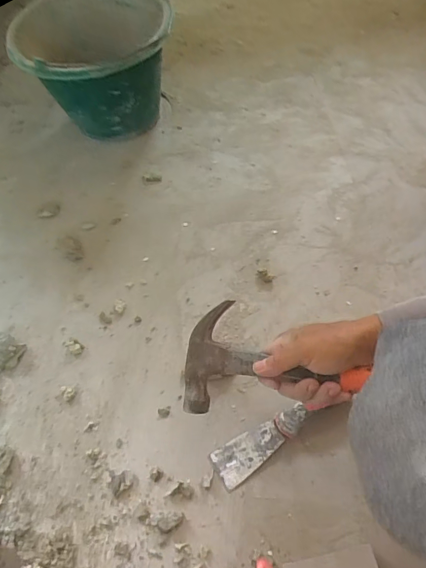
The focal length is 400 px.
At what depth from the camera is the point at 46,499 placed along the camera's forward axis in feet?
1.547

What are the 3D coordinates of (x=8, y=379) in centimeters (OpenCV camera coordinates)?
(-27.7, 13.0, 54.9)

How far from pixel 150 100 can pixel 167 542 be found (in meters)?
0.634

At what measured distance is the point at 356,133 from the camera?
744 millimetres

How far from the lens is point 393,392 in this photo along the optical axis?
0.535 feet

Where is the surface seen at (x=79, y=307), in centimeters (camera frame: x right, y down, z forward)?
(-19.6, 3.5, 59.8)

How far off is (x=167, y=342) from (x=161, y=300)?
0.224ft

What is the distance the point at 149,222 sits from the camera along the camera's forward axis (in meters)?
0.665

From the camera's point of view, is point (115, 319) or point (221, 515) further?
point (115, 319)

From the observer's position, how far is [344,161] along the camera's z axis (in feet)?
2.350

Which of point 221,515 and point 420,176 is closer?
point 221,515

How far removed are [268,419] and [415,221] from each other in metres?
0.402

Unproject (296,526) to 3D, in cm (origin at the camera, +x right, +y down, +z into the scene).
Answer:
(9.2, 26.8, 43.4)

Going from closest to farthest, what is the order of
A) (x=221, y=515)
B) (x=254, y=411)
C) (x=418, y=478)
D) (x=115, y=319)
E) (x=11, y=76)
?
(x=418, y=478) < (x=221, y=515) < (x=254, y=411) < (x=115, y=319) < (x=11, y=76)

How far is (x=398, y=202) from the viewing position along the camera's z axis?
665 mm

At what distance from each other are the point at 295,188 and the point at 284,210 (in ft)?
0.181

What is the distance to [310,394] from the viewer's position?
0.393 m

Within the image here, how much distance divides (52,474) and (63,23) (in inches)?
28.72

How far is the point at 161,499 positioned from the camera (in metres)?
0.462

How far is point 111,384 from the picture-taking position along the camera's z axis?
0.534 m

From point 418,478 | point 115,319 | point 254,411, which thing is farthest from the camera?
point 115,319

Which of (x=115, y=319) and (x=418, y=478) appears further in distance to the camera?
(x=115, y=319)

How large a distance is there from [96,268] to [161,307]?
124 millimetres
